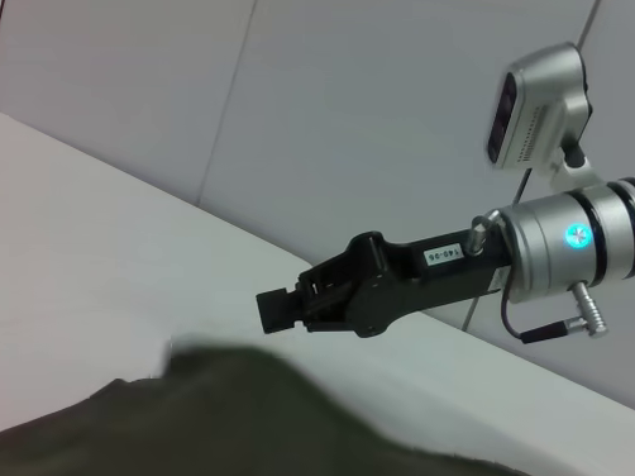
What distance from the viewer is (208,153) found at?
94.7 centimetres

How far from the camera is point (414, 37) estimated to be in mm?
816

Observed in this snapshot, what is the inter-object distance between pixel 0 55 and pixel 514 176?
0.720 meters

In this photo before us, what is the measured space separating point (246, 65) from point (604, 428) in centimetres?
55.2

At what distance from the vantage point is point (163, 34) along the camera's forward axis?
37.71 inches

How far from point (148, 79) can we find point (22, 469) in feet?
2.293

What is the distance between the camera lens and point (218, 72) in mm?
929

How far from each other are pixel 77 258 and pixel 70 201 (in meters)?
0.172

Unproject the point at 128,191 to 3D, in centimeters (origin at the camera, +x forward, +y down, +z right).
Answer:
(91.8, -5.5, -22.4)

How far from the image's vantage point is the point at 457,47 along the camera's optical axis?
2.616 feet

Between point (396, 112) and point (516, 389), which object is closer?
point (516, 389)

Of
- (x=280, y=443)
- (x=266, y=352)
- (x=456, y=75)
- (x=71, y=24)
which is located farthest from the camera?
(x=71, y=24)

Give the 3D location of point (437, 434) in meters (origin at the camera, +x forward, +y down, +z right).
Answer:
(0.538, 0.138, 0.084)

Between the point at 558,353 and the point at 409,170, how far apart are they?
0.806ft

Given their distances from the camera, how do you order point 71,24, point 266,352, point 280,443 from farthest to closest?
1. point 71,24
2. point 266,352
3. point 280,443

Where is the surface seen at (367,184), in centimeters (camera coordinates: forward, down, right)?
(85.6, -6.0, 5.5)

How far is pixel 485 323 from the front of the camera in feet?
2.663

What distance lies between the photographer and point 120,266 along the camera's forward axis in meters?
0.660

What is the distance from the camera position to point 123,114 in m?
0.999

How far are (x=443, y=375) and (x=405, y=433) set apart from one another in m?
0.145

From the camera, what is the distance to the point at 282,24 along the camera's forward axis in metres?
0.884

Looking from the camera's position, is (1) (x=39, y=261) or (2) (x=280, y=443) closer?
(2) (x=280, y=443)

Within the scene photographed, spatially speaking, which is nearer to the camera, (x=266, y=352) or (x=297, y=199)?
(x=266, y=352)
